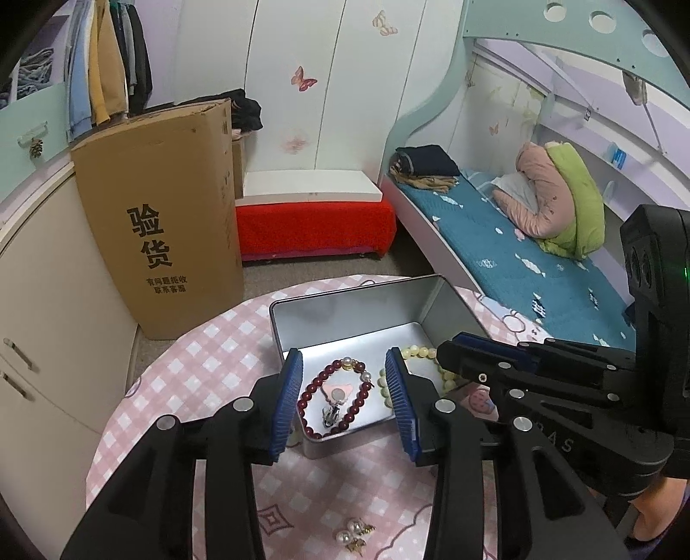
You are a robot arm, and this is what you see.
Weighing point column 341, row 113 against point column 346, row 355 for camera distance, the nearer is point column 346, row 355.
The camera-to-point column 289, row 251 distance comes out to 1.27 m.
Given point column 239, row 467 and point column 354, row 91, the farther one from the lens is point column 354, row 91.
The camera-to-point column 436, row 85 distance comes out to 1.11 m.
